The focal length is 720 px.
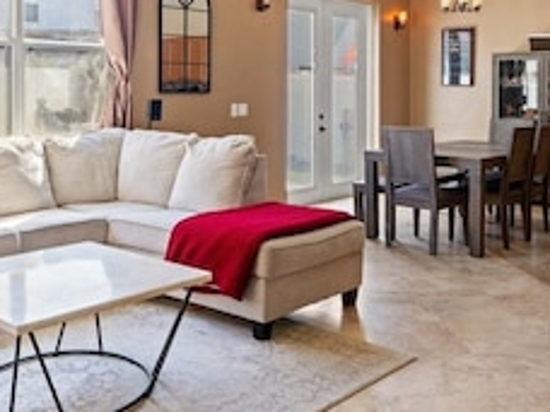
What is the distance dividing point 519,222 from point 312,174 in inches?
81.5

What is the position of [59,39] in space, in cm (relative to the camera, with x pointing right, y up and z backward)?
(-158, 122, -511)

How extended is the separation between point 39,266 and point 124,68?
2550mm

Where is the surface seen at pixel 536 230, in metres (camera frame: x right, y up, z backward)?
(2.29, -0.17, -6.51)

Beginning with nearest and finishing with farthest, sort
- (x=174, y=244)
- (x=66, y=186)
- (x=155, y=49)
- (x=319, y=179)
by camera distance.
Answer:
1. (x=174, y=244)
2. (x=66, y=186)
3. (x=155, y=49)
4. (x=319, y=179)

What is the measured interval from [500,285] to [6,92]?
350 cm

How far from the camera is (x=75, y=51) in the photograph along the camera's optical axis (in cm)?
524

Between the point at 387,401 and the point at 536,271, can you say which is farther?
the point at 536,271

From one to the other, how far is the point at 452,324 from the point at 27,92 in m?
3.17

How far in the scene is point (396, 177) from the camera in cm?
567

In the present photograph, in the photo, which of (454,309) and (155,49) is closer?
(454,309)

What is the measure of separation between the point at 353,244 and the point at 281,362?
0.93 meters

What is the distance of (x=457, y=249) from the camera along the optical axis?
565cm

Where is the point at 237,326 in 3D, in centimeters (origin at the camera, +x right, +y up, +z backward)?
(-20, -60, -391)

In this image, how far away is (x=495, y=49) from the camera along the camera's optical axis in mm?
8016

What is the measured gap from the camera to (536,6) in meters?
7.65

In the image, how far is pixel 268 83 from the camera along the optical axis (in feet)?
22.1

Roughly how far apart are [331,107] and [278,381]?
488 cm

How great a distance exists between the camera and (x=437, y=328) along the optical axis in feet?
12.8

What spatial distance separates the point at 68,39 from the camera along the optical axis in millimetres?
5183

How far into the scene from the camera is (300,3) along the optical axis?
7.13 metres

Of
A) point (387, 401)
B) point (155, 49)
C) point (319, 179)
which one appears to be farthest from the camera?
point (319, 179)

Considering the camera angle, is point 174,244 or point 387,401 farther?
point 174,244
